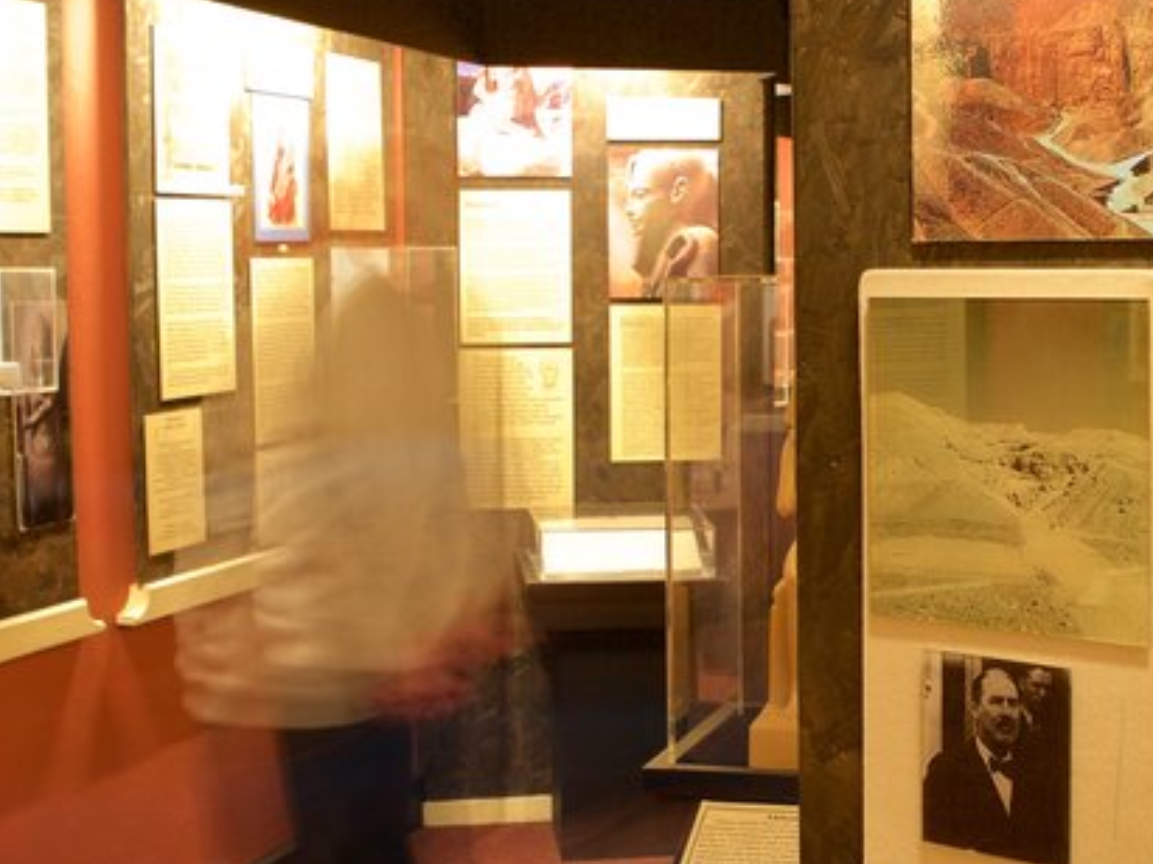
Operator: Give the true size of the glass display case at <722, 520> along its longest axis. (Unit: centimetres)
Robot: That's around 86.4 centimetres.
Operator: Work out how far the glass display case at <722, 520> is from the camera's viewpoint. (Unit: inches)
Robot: Roughly 160.0 inches.
